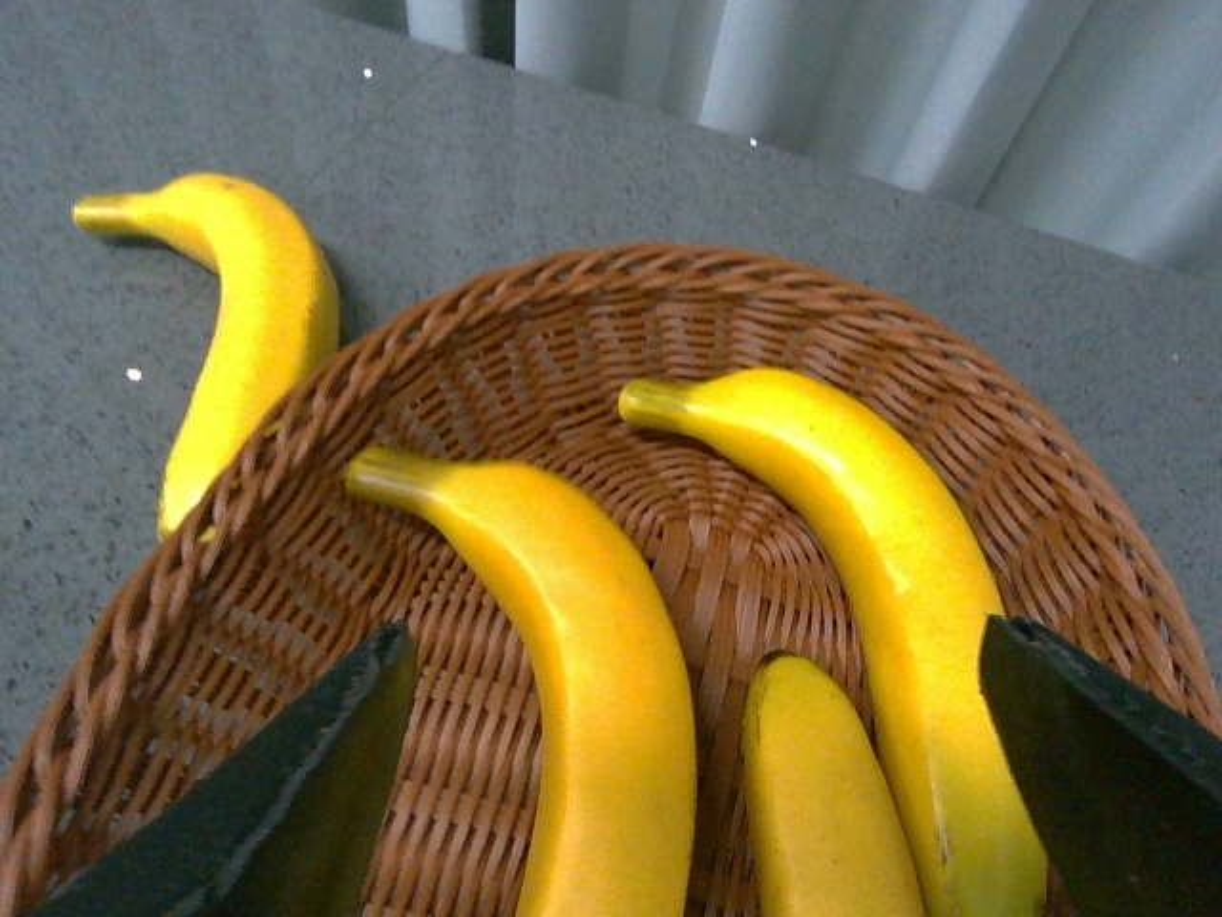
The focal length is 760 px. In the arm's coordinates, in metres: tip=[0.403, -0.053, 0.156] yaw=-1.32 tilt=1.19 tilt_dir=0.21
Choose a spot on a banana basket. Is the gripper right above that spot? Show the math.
Banana basket: at (573, 306)
Spot straight below the gripper: (602, 812)
Error right in the picture ≈ -0.014 m
Error up in the picture ≈ 0.152 m
Picture right, in the arm's axes = (cos(yaw), sin(yaw)) = (cos(-1.32), sin(-1.32)) = (0.248, -0.969)
Picture up, in the arm's axes = (-sin(yaw), cos(yaw)) = (0.969, 0.248)
Move = error right × picture right + error up × picture up = -0.014 × (0.248, -0.969) + 0.152 × (0.969, 0.248) = (0.144, 0.051) m
New position = tip + move = (0.403, -0.053) + (0.144, 0.051) = (0.547, -0.002) m
Length of the move = √(0.144² + 0.051²) = 0.153 m
Lined up (within 0.02 m)? 0.153 ≥ 0.02, so no
